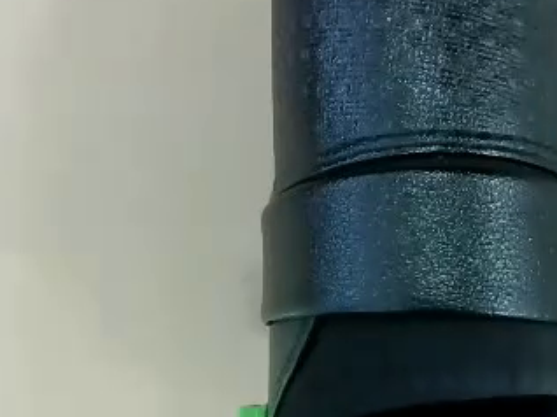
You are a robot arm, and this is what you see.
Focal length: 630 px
Between the spot at pixel x=0, y=333 and the spot at pixel x=95, y=109, the more distant from the lens is the spot at pixel x=0, y=333.
The spot at pixel x=519, y=274 lies at roughly 3.6 inches from the camera.
Along the camera's viewing axis, the spot at pixel x=62, y=416 is 10.6 inches out.
The distance between the lens and the spot at pixel x=216, y=256 is 8.9 inches.
Depth-wise, the spot at pixel x=172, y=414 exceeds the spot at pixel x=263, y=121 by 1.8 inches.
